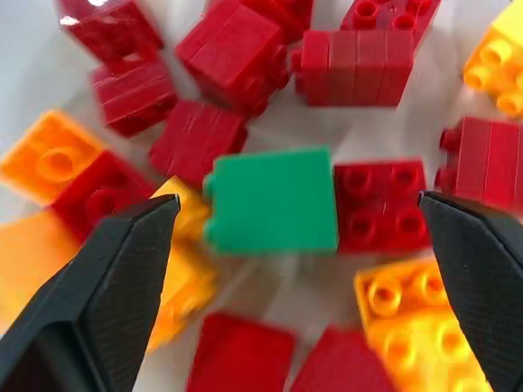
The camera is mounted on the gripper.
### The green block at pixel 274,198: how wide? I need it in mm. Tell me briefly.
Around 37 mm across.

